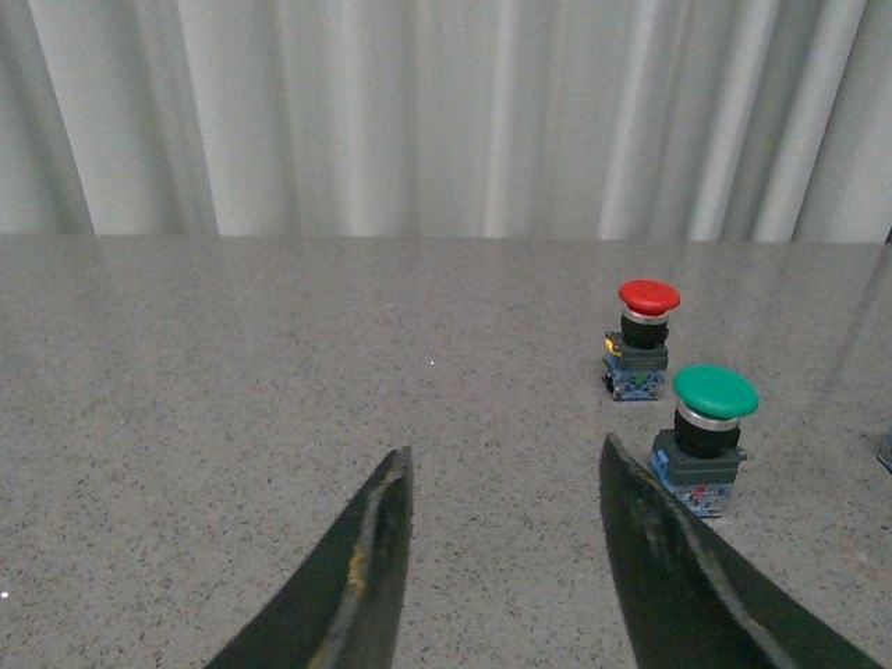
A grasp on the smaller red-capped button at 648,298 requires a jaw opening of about thirty-six millimetres.
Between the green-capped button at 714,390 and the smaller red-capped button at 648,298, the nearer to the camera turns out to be the green-capped button.
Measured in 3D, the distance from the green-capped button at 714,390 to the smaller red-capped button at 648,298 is ninety-nine millimetres.
